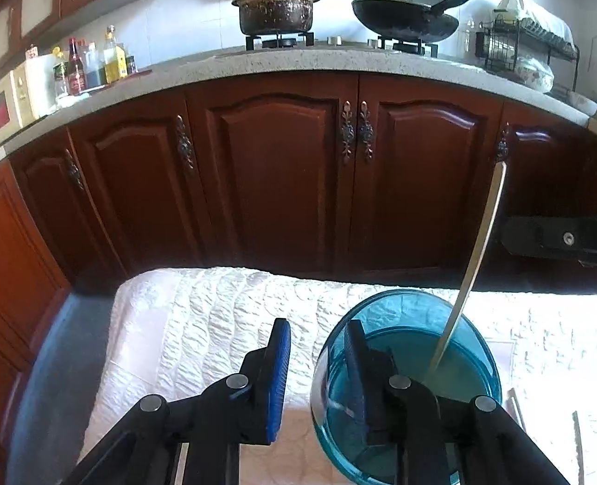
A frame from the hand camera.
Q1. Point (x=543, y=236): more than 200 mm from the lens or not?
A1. no

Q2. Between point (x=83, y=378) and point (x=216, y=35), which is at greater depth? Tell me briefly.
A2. Of point (x=83, y=378) and point (x=216, y=35), the one with the larger depth is point (x=216, y=35).

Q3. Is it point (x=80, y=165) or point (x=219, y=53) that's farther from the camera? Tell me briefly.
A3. Looking at point (x=80, y=165) and point (x=219, y=53), the one further back is point (x=219, y=53).

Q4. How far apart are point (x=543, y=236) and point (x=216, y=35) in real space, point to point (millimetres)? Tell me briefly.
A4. The segment joining point (x=543, y=236) and point (x=216, y=35) has a length of 1241 mm.

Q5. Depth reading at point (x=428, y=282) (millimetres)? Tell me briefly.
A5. Measured from the camera, point (x=428, y=282) is 946 mm away.

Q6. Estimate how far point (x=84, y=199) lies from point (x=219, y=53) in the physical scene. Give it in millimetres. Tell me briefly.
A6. The 3D distance between point (x=219, y=53) and point (x=84, y=199) comes to 695 mm.

